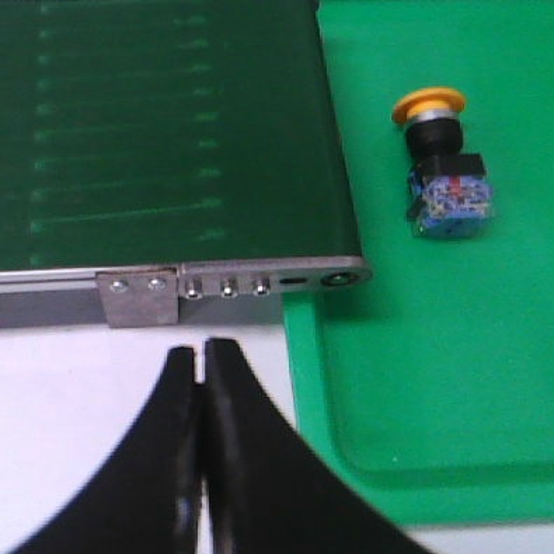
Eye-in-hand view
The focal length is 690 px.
How much reach is still needed along the approach axis to get level with the button? Tell me briefly.
Answer: Around 24.0 cm forward.
How much reach is still needed along the approach axis to get level with the green tray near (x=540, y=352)? Tell me briefly.
Answer: Around 19.4 cm forward.
How much reach is still needed along the approach axis to get level with the green conveyor belt? Tell me briefly.
Answer: Around 19.8 cm forward.
Is the button sitting left or right of the fingertips? Answer in a sentence.
Answer: For the button, it's right.
Can you see if the green conveyor belt is left of the fingertips?
Answer: Yes
